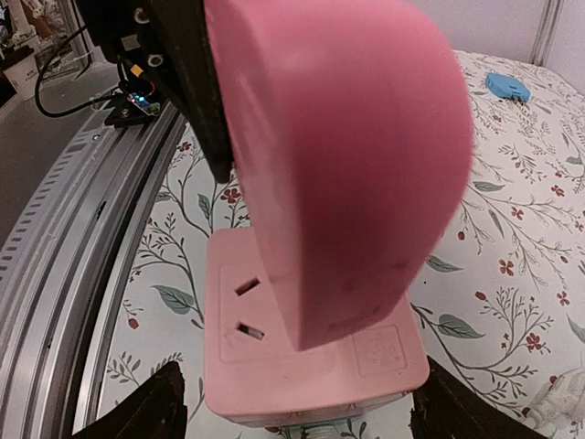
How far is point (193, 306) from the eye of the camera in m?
0.180

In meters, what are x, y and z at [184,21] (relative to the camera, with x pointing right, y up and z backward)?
(-0.026, 0.047, -0.062)

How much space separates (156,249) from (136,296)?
0.129 feet

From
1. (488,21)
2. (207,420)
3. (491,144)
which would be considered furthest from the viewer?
(488,21)

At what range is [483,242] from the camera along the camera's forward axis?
20.0cm

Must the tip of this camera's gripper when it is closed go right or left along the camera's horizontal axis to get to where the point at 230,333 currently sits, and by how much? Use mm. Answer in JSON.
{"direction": "left", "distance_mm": 18}

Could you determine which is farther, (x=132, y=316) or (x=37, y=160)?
(x=37, y=160)

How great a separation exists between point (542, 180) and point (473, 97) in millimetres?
166

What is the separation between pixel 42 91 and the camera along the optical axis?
0.491 meters

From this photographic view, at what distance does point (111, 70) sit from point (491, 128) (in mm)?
631

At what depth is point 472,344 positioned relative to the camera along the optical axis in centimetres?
15.3

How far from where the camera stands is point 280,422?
0.273ft

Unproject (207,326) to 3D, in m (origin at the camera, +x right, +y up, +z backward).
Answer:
(-0.023, -0.029, -0.078)

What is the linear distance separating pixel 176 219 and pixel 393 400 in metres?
0.198

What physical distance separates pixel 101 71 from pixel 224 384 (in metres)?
0.644

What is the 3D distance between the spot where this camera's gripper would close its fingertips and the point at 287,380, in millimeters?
27

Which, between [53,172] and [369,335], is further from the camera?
[53,172]

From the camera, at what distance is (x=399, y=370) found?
0.228ft

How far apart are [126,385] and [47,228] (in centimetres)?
17.7

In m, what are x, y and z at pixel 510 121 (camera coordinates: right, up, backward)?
(0.272, 0.121, -0.313)

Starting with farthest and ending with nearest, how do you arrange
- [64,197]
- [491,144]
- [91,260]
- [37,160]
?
[37,160], [491,144], [64,197], [91,260]

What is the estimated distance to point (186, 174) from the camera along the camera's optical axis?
0.860 feet

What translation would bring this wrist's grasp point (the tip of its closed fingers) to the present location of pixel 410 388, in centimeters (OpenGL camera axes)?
(2.8, 1.0, 2.6)

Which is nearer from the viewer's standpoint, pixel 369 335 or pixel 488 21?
pixel 369 335

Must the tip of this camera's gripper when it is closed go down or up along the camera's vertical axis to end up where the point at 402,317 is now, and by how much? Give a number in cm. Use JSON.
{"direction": "up", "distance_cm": 2.5}

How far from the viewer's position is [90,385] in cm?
15.5

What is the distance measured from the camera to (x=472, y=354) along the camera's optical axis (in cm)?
14.9
